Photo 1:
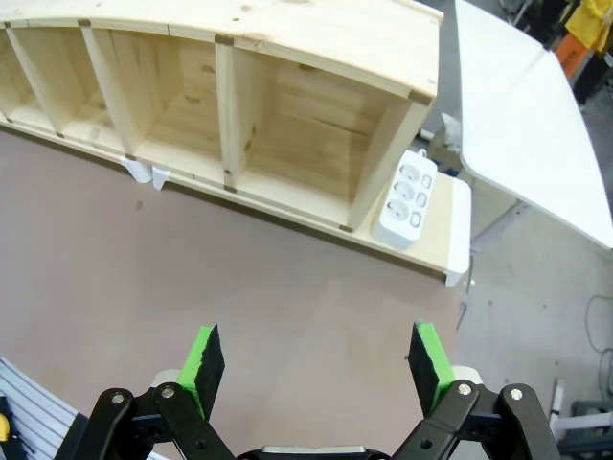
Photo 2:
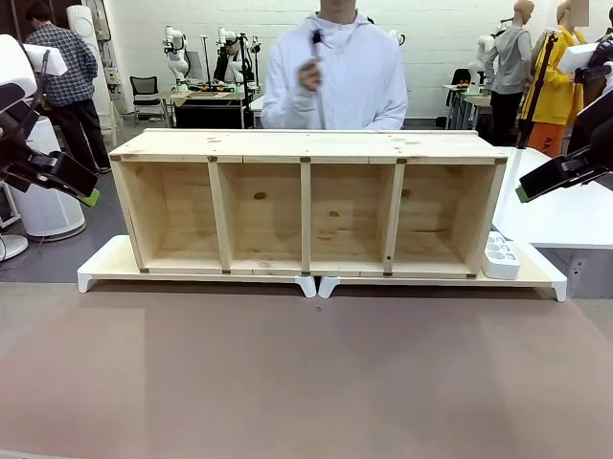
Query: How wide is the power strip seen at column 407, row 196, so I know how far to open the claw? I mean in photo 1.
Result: Around 6.8 centimetres across.
